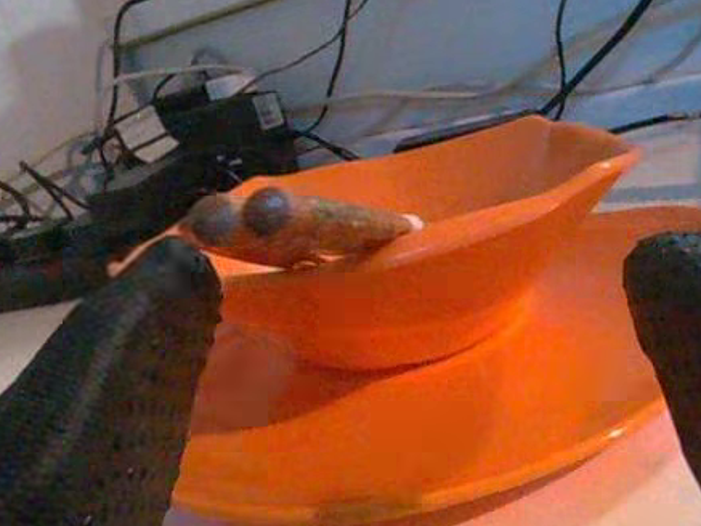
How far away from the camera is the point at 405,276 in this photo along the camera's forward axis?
170mm

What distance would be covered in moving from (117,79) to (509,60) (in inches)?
15.22

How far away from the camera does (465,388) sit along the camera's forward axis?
20.2 cm

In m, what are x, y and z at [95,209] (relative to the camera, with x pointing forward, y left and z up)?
(0.432, 0.169, 0.036)

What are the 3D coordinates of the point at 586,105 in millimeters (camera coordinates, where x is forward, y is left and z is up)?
(529, -199, 134)

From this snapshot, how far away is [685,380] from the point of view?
8.5 cm

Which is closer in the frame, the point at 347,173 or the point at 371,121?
the point at 347,173

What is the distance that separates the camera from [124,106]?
0.703m

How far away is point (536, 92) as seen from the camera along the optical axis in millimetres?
541

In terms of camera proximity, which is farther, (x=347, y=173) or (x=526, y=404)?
(x=347, y=173)

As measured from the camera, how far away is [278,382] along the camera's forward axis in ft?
0.774

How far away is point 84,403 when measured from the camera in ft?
0.218

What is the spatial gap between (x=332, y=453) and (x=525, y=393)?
58 mm

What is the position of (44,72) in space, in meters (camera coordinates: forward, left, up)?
(0.672, 0.320, 0.199)

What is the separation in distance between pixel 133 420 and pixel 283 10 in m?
0.628

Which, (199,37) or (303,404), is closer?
(303,404)

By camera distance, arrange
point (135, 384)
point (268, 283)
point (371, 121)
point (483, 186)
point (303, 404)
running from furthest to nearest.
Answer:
point (371, 121), point (483, 186), point (303, 404), point (268, 283), point (135, 384)

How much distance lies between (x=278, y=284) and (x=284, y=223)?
70mm

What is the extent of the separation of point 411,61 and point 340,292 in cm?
45.7

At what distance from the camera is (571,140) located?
0.839ft

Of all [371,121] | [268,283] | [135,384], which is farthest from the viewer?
[371,121]

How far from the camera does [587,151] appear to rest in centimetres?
23.7
